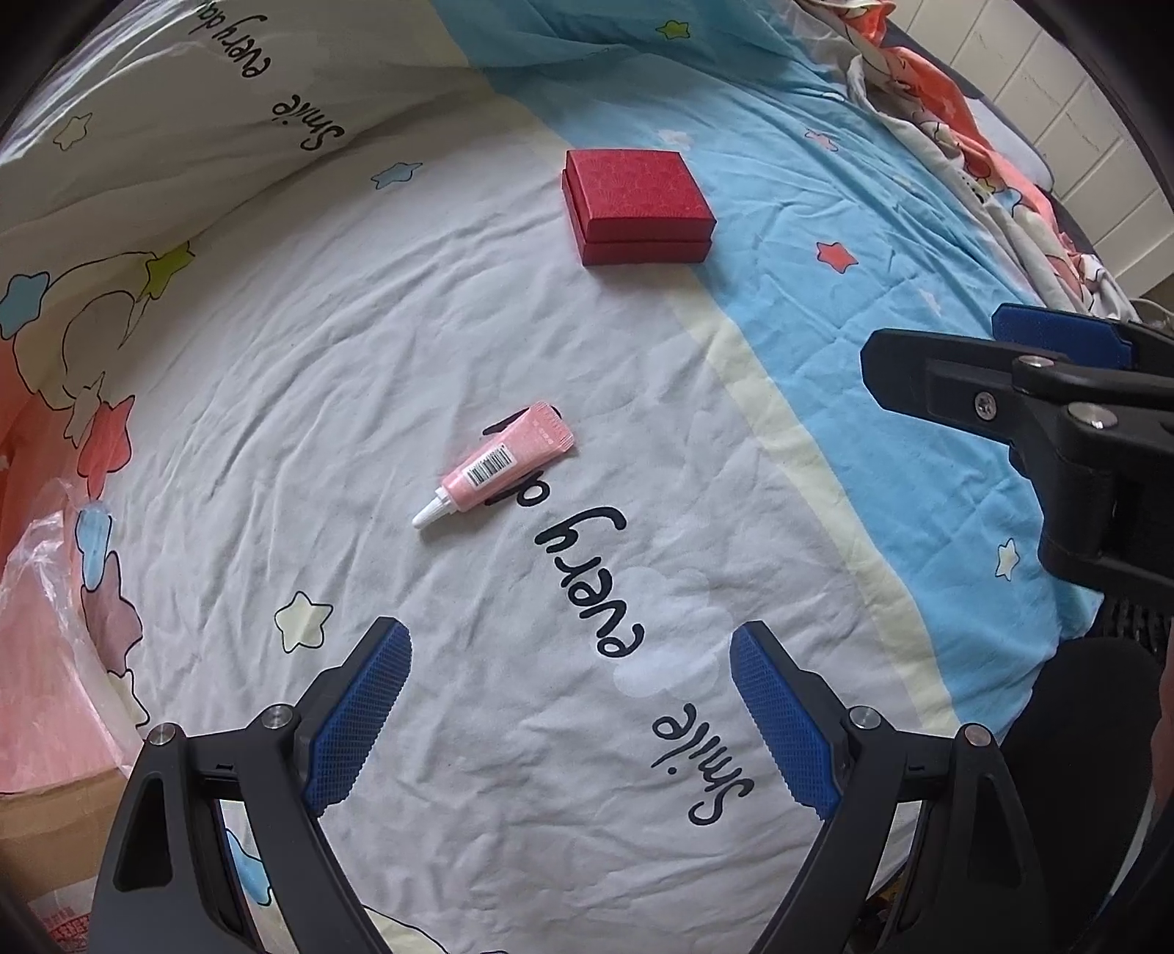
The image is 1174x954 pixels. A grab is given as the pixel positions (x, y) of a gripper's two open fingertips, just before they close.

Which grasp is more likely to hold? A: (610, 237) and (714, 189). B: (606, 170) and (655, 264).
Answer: B

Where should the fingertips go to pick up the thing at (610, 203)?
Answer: [[562, 244], [719, 256]]

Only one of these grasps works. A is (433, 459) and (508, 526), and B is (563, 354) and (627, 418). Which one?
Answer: A

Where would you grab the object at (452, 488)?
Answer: [[459, 438], [524, 509]]

